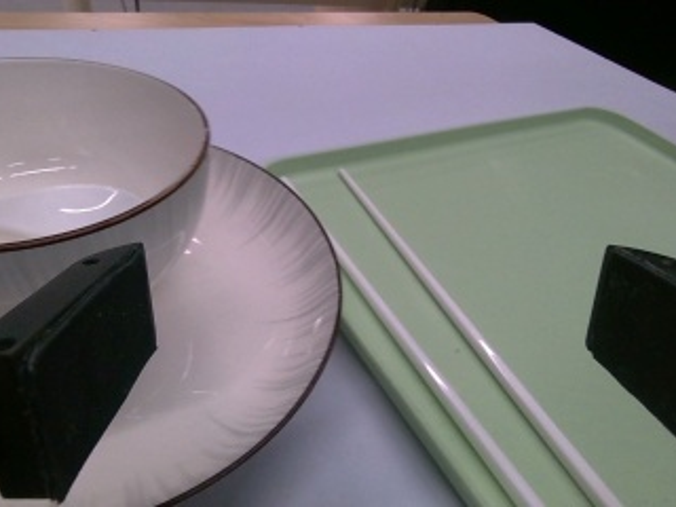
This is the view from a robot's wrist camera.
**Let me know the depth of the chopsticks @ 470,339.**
roughly 8 in

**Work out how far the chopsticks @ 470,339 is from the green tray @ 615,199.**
roughly 8 in

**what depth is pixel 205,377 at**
roughly 7 in

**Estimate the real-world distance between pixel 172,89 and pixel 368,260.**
roughly 5 in

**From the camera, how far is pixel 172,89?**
roughly 7 in

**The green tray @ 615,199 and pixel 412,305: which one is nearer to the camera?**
pixel 412,305

